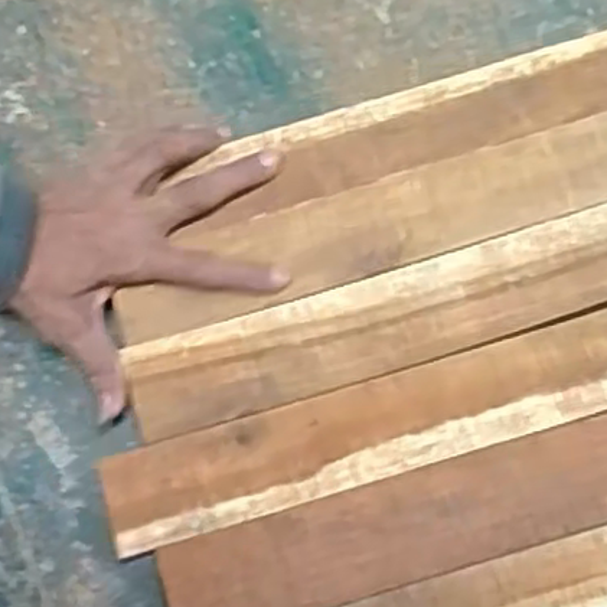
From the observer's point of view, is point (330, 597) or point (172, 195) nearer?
point (330, 597)

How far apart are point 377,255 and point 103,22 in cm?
23.7

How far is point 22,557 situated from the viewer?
1.600ft

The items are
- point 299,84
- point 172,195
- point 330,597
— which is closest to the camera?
point 330,597

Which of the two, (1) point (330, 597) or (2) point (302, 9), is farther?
(2) point (302, 9)

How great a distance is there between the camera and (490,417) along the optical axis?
0.51 m

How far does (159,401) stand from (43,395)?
6.9 centimetres

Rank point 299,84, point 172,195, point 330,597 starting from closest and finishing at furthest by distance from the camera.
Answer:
1. point 330,597
2. point 172,195
3. point 299,84

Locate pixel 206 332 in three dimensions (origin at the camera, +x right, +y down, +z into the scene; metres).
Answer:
(-0.054, 0.016, 0.515)

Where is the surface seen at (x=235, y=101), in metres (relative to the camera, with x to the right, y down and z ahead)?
(-0.043, -0.127, 0.583)

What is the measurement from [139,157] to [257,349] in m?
0.13

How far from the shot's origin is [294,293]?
0.52 metres

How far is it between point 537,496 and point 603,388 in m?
0.07

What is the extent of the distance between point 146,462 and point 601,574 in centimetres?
24.5

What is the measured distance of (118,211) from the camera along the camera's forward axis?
514mm

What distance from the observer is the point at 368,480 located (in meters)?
0.50

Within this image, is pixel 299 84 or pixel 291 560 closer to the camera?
pixel 291 560

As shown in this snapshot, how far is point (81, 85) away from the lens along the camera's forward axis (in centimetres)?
57.8

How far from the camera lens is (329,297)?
20.63 inches

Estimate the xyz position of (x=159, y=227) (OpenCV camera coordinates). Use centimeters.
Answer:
(-8.2, -4.3, 52.2)

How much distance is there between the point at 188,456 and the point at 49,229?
14.4cm

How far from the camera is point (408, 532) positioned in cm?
48.5

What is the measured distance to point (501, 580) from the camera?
0.48 metres
